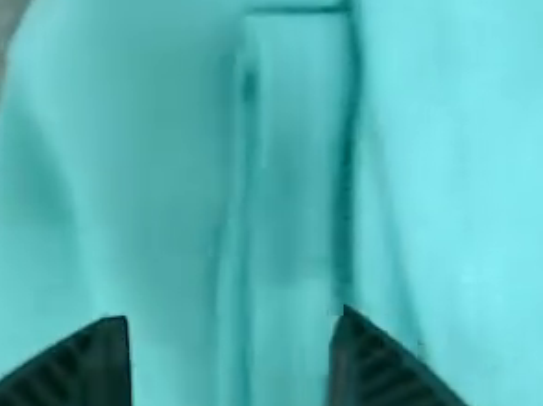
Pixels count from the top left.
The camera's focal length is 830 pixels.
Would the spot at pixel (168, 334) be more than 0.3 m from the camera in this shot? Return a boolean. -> false
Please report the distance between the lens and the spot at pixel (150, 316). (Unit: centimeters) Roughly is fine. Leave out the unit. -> 14
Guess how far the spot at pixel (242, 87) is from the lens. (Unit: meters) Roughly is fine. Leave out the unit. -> 0.14
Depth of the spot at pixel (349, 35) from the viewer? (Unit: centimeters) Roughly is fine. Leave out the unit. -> 13
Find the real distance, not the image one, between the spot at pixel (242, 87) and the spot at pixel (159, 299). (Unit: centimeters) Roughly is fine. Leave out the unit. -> 4
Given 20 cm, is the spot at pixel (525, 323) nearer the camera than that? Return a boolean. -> true
